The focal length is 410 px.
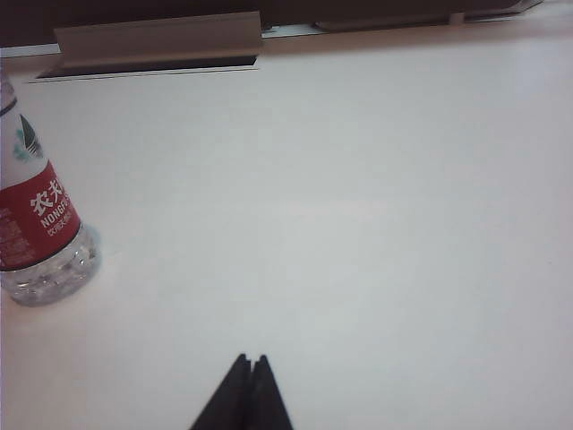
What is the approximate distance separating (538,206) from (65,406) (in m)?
0.33

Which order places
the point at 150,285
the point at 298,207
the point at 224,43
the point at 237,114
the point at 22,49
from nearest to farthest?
the point at 150,285
the point at 298,207
the point at 237,114
the point at 224,43
the point at 22,49

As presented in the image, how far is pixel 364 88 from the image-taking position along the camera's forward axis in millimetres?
496

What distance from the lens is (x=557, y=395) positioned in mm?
191

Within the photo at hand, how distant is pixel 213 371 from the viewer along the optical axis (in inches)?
8.62

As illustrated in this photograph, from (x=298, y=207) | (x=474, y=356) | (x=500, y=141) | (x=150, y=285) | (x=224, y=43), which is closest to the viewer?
(x=474, y=356)

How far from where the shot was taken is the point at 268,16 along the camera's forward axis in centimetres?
68.8

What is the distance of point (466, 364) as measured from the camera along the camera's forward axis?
20.8 cm

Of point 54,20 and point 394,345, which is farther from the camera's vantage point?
point 54,20

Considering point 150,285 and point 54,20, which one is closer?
point 150,285

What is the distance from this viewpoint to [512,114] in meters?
0.41

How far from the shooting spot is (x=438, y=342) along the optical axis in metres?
0.22

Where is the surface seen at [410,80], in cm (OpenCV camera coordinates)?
(14.6, -16.4, 50.2)

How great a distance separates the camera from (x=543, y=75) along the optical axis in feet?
1.55

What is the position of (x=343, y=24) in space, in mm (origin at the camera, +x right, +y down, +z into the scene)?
(88, -323, 698)

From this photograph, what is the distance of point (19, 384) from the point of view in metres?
0.22

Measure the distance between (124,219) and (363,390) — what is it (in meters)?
0.23

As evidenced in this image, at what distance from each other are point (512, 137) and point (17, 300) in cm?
40.9

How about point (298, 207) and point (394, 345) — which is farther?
point (298, 207)

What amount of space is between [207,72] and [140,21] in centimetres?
18.8

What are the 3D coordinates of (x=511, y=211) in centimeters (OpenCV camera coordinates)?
(15.8, -0.1, 29.4)

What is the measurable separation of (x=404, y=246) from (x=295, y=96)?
286mm

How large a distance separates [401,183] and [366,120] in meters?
0.12
